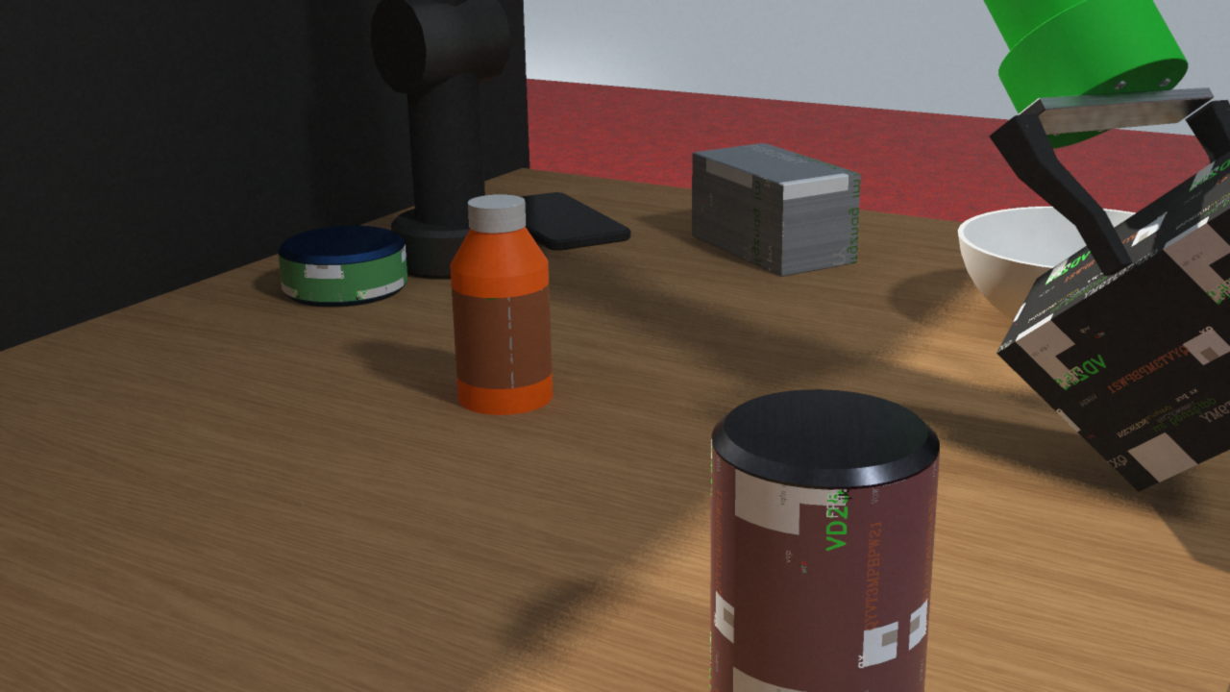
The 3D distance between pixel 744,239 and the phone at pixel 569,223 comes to 151mm.
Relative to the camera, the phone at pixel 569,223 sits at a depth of 1105mm.
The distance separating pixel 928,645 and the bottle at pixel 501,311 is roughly 300mm.
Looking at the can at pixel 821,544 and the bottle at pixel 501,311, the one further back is the bottle.
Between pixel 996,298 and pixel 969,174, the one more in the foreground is pixel 996,298.
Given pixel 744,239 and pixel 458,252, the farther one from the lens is pixel 744,239.
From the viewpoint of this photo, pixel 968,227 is 906mm away.
